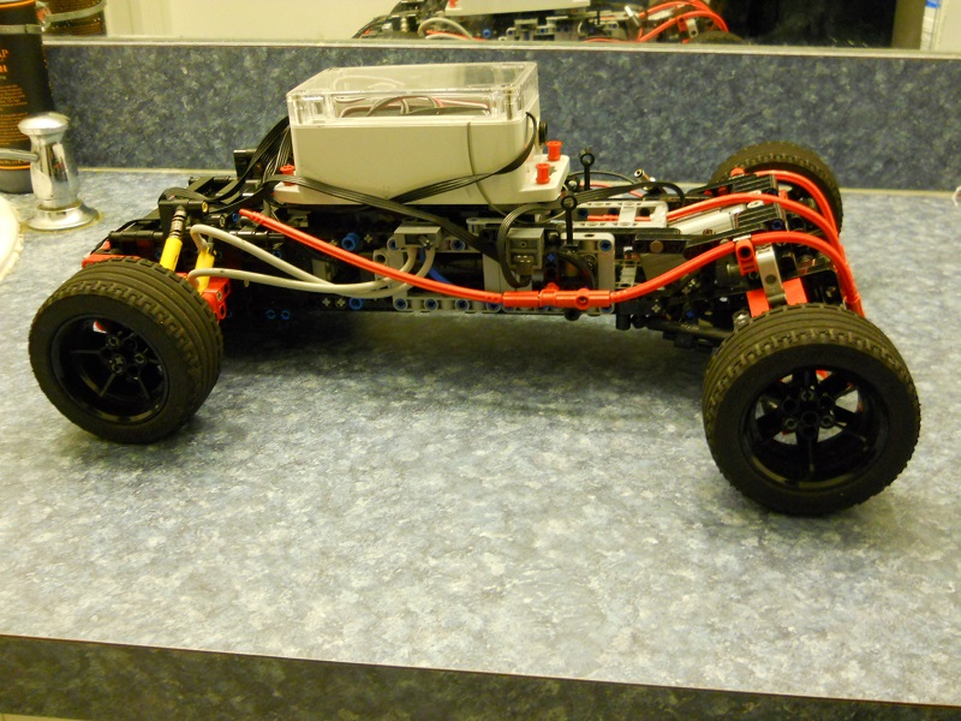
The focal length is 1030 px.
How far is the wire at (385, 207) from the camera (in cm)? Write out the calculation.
Edges: (293, 179), (498, 255)
True size ≈ 10.9 cm
Size in pixels = √((498 − 293)² + (255 − 179)²) = 219 px
Distance = focal length × true size ÷ size in pixels = 1030 × 10.9 ÷ 219 = 51.3 cm
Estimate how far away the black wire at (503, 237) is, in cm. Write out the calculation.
Edges: (540, 202), (514, 289)
True size ≈ 4.3 cm
Size in pixels = √((540 − 514)² + (289 − 202)²) = 91 px
Distance = focal length × true size ÷ size in pixels = 1030 × 4.3 ÷ 91 = 48.7 cm
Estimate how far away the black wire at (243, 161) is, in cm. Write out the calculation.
Edges: (159, 207), (289, 128)
True size ≈ 8.1 cm
Size in pixels = √((289 − 159)² + (207 − 128)²) = 152 px
Distance = focal length × true size ÷ size in pixels = 1030 × 8.1 ÷ 152 = 54.9 cm
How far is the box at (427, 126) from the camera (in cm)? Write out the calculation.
Edges: (292, 158), (568, 160)
True size ≈ 14.1 cm
Size in pixels = √((568 − 292)² + (160 − 158)²) = 276 px
Distance = focal length × true size ÷ size in pixels = 1030 × 14.1 ÷ 276 = 52.6 cm
